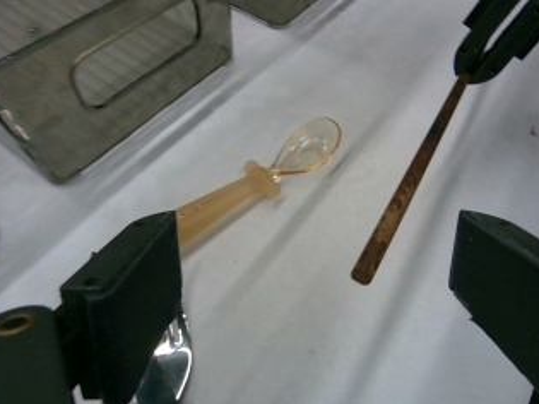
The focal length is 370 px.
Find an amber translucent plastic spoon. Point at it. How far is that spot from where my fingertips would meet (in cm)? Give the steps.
Where the fingertips would meet: pixel (318, 230), depth: about 11.4 cm
Amber translucent plastic spoon: pixel (313, 141), depth: about 23.3 cm
Ahead = object depth - fingertip depth = 23.3 - 11.4 = 11.9 cm
Right of the fingertips: about 0.7 cm
Down from the fingertips: about -4.8 cm
Straight-line distance = sqrt(ahead^2 + right^2 + down^2) = sqrt(11.9^2 + 0.7^2 + (-4.8)^2) = 12.9 cm
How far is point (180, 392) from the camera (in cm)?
15.4
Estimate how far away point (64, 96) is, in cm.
17.3
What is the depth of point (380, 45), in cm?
28.8
